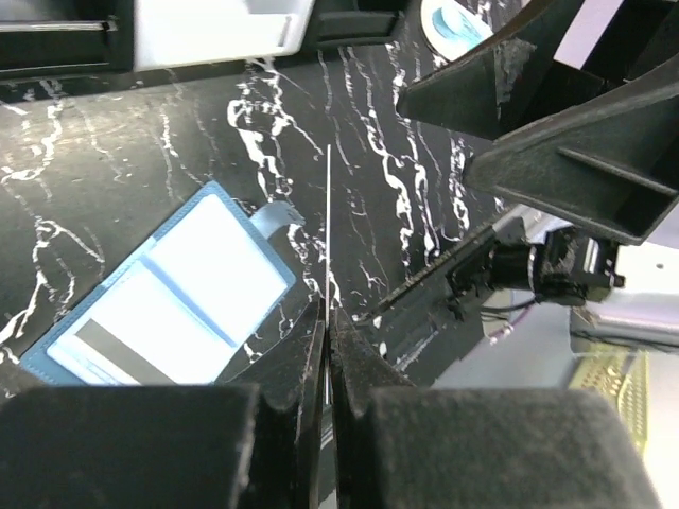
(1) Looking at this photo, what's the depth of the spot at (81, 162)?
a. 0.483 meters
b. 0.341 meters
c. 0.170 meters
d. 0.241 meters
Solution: d
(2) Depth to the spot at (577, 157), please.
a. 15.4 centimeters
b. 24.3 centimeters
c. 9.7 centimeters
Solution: a
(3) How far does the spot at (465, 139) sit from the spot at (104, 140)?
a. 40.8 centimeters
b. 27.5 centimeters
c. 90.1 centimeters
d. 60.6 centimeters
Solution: a
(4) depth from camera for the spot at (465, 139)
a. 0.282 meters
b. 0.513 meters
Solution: b
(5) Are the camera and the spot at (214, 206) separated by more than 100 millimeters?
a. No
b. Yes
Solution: b
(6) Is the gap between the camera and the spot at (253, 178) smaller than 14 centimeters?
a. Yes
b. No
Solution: b
